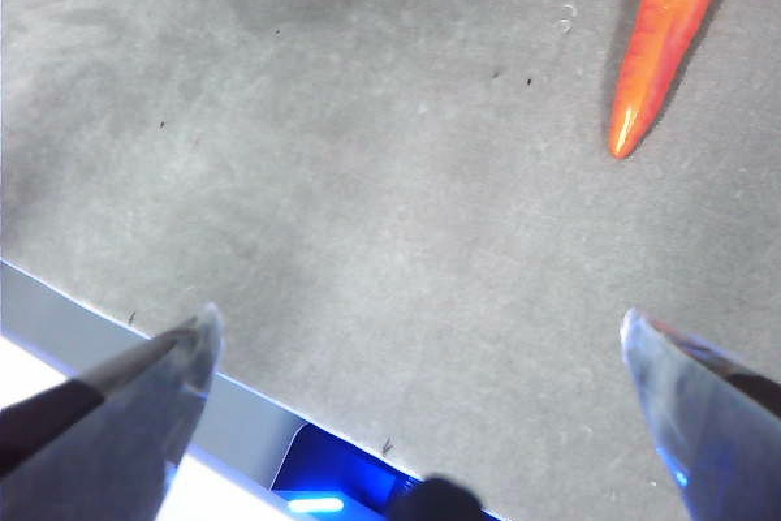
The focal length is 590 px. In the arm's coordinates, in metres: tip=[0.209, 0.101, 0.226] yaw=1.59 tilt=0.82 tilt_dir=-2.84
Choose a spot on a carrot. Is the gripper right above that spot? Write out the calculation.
Carrot: pixel (661, 31)
Going straight down, the gripper lands at: (531, 410)
Gap right in the picture ≈ 0.092 m
Gap up in the picture ≈ 0.204 m
Picture right, in the arm's axes = (cos(yaw), sin(yaw)) = (cos(1.59), sin(1.59)) = (-0.019, 1.000)
Picture up, in the arm's axes = (-sin(yaw), cos(yaw)) = (-1.000, -0.019)
Move = gap right · picture right + gap up · picture up = 0.092 · (-0.019, 1.000) + 0.204 · (-1.000, -0.019) = (-0.206, 0.088) m
Target = tip + move = (0.209, 0.101) + (-0.206, 0.088) = (0.003, 0.189) m
Distance to move = √((-0.206)² + 0.088²) = 0.224 m
Lined up (within 0.02 m)? 0.224 ≥ 0.02, so no
